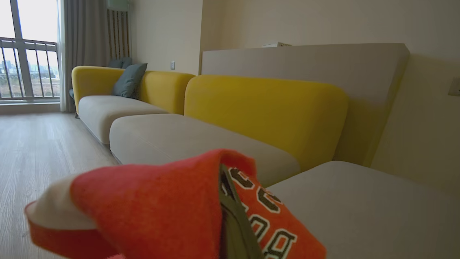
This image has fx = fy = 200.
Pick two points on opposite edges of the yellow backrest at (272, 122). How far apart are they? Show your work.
Real size ≈ 109.0 cm
Endpoints: (184, 114), (341, 129)
Apparent size = √((341 − 184)² + (129 − 114)²) = 158 px
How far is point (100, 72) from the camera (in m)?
2.322
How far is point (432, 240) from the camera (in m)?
0.372
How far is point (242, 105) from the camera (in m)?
1.222
